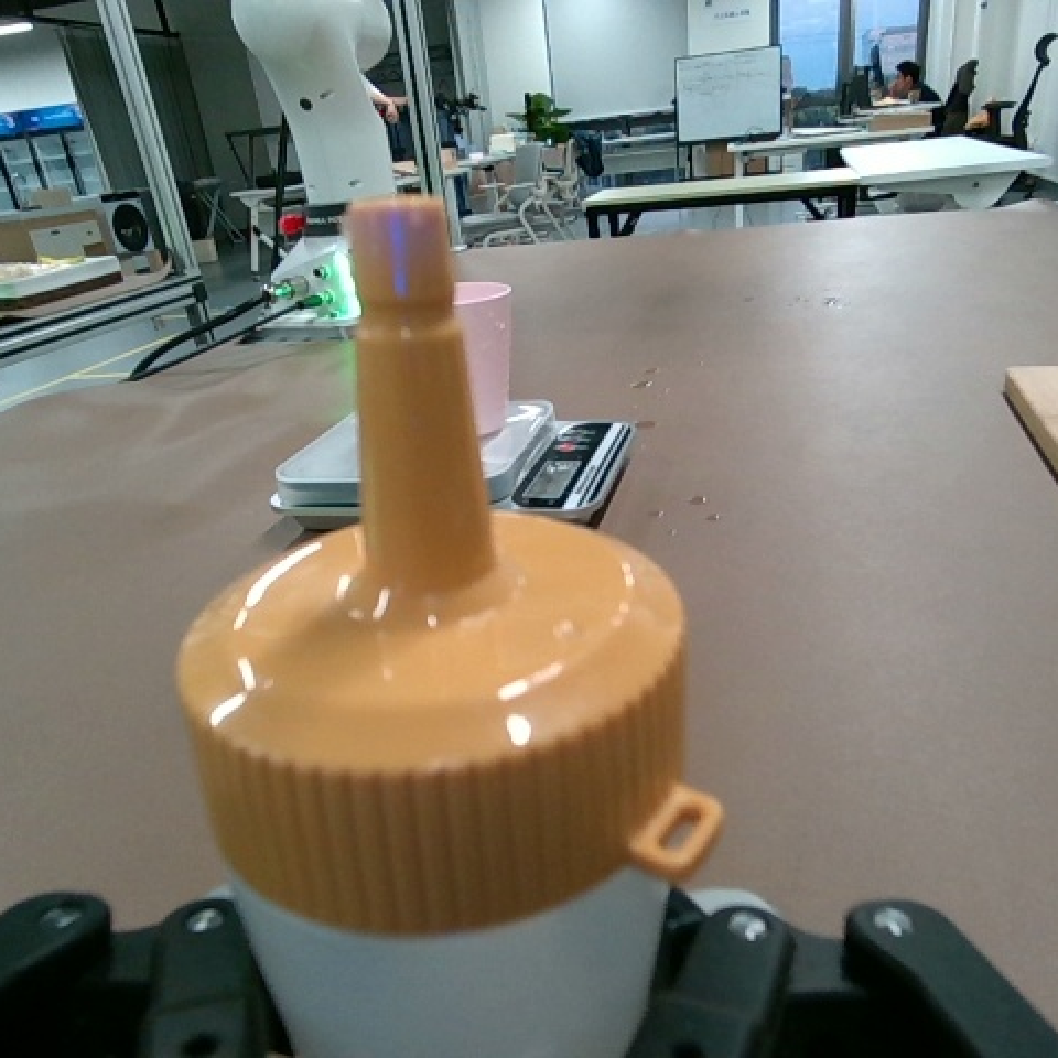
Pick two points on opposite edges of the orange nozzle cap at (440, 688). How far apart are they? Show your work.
Physical size ≈ 5.4 cm
Endpoints: (357, 342), (496, 923)
Size in pixels = √((496 − 357)² + (923 − 342)²) = 597 px
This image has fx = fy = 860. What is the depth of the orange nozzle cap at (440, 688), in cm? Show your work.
Distance from the camera = focal length × physical size / size in pixels = 860 × 5.4 / 597 = 7.8 cm
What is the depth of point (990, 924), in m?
0.230
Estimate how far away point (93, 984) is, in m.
0.100
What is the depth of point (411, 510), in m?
0.082
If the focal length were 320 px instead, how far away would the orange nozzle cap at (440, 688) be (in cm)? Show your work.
Distance from the camera = focal length × physical size / size in pixels = 320 × 5.4 / 597 = 2.9 cm
